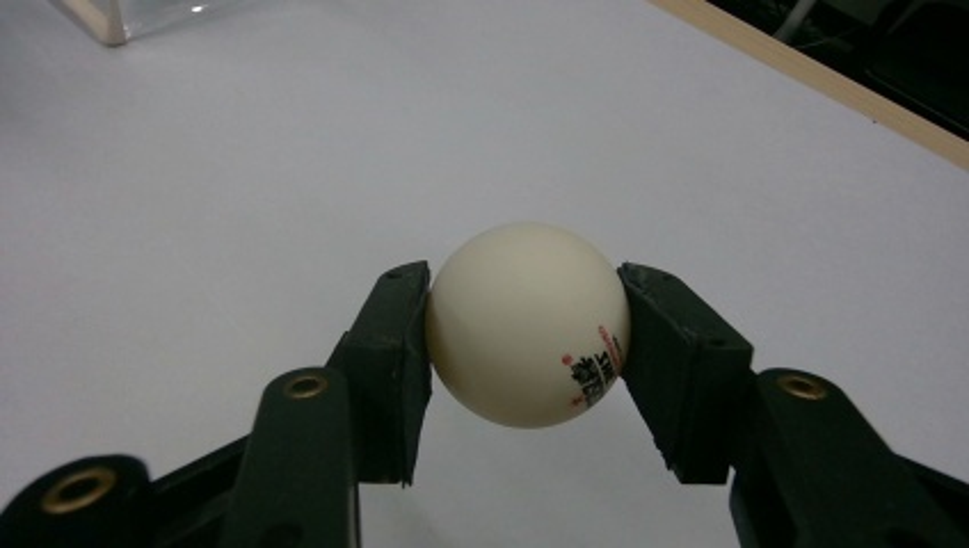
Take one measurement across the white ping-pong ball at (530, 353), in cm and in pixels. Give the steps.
Physical size ≈ 3.5 cm
Edges: (530, 224), (530, 428)
Size in the image = 428 - 224 = 204 px
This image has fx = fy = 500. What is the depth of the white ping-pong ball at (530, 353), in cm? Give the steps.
Distance = focal length × physical size / size in the image = 500 × 3.5 / 204 = 8.6 cm
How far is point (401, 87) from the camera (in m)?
0.286
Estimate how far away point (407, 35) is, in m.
0.316
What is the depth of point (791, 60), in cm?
40.8
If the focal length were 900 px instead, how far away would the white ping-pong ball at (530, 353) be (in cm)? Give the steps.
Distance = focal length × physical size / size in the image = 900 × 3.5 / 204 = 15.4 cm
